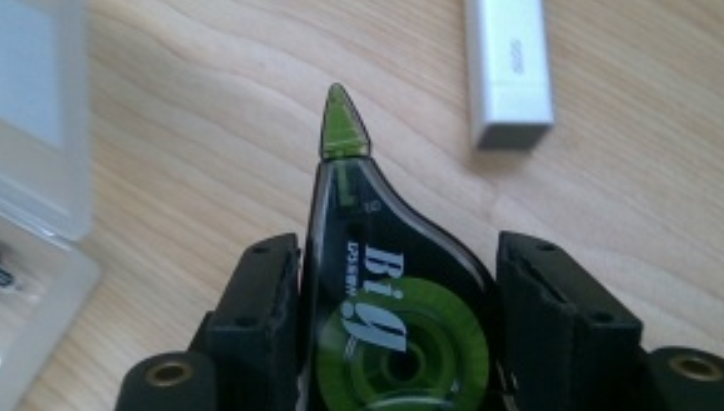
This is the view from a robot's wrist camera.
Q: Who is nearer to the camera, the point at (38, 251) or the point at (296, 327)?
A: point at (296, 327)
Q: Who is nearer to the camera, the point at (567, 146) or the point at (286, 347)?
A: point at (286, 347)
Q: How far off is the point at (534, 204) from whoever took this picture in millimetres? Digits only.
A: 164
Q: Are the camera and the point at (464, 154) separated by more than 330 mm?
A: nope
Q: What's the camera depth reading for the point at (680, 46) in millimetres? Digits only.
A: 184
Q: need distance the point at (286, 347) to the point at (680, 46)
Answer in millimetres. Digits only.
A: 173
